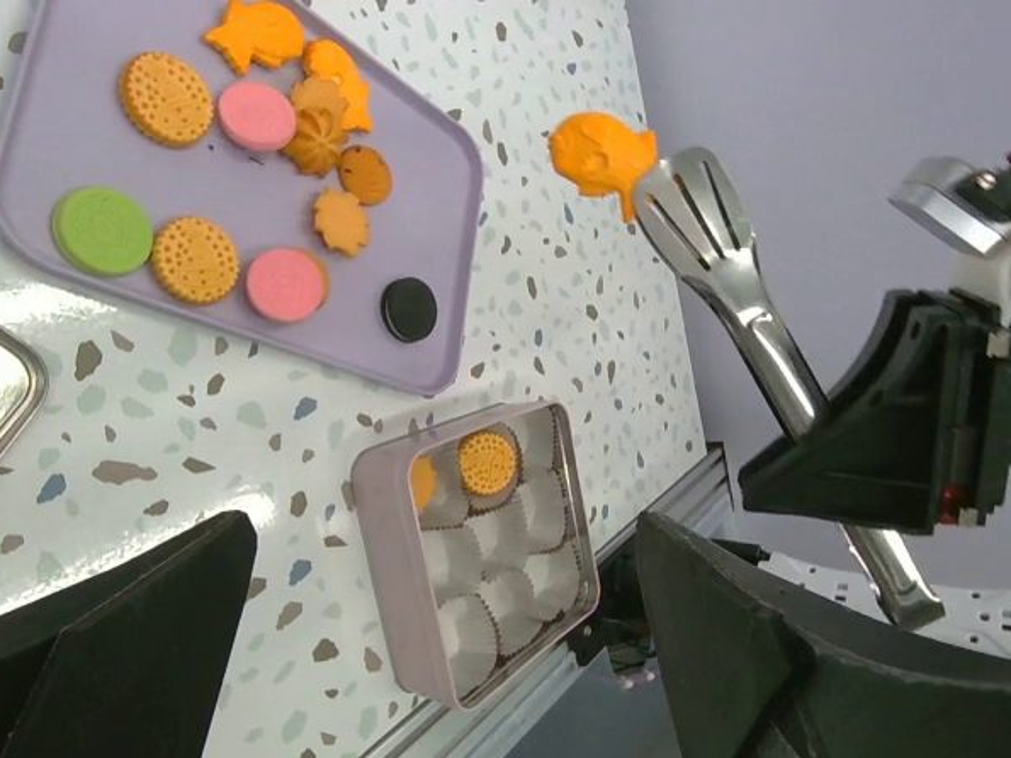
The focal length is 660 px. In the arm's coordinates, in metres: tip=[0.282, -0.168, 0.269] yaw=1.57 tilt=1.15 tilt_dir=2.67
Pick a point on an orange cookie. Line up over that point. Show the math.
Orange cookie: at (167, 101)
Going straight down, the gripper lands at: (84, 497)
Gap right in the image ≈ 0.023 m
Gap up in the image ≈ 0.212 m
Image right, in the arm's axes = (cos(yaw), sin(yaw)) = (cos(1.57), sin(1.57)) = (0.001, 1.000)
Image up, in the arm's axes = (-sin(yaw), cos(yaw)) = (-1.000, 0.001)
Move = gap right * image right + gap up * image up = 0.023 * (0.001, 1.000) + 0.212 * (-1.000, 0.001) = (-0.212, 0.023) m
Target = tip + move = (0.282, -0.168) + (-0.212, 0.023) = (0.070, -0.145) m
Length of the move = sqrt((-0.212)^2 + 0.023^2) = 0.213 m
Lined up already (within 0.02 m)? 0.213 >= 0.02, so no
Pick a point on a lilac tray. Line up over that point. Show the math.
Lilac tray: at (68, 136)
Going straight down, the gripper lands at: (84, 497)
Gap right in the image ≈ -0.019 m
Gap up in the image ≈ 0.179 m
Image right, in the arm's axes = (cos(yaw), sin(yaw)) = (cos(1.57), sin(1.57)) = (0.001, 1.000)
Image up, in the arm's axes = (-sin(yaw), cos(yaw)) = (-1.000, 0.001)
Move = gap right * image right + gap up * image up = -0.019 * (0.001, 1.000) + 0.179 * (-1.000, 0.001) = (-0.179, -0.019) m
Target = tip + move = (0.282, -0.168) + (-0.179, -0.019) = (0.103, -0.187) m
Length of the move = sqrt((-0.179)^2 + (-0.019)^2) = 0.180 m
Lined up already (within 0.02 m)? 0.180 >= 0.02, so no
